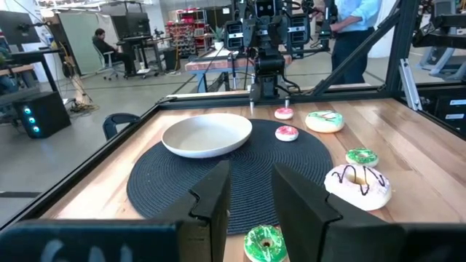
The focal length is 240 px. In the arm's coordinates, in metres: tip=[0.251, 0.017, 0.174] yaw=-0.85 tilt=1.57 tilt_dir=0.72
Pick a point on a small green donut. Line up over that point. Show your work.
Small green donut: at (362, 156)
Where the gripper would land: below the image
Offset right in the image ≈ 0.195 m
Offset up in the image ≈ 0.266 m
Image right, in the arm's axes = (cos(yaw), sin(yaw)) = (cos(-0.85), sin(-0.85)) = (0.660, -0.751)
Image up, in the arm's axes = (-sin(yaw), cos(yaw)) = (0.751, 0.660)
Move = offset right × image right + offset up × image up = 0.195 × (0.660, -0.751) + 0.266 × (0.751, 0.660) = (0.328, 0.029) m
Target = tip + move = (0.251, 0.017) + (0.328, 0.029) = (0.579, 0.046) m
Distance to move = √(0.328² + 0.029²) = 0.329 m
Lined up before the move (within 0.02 m)? 0.329 ≥ 0.02, so no
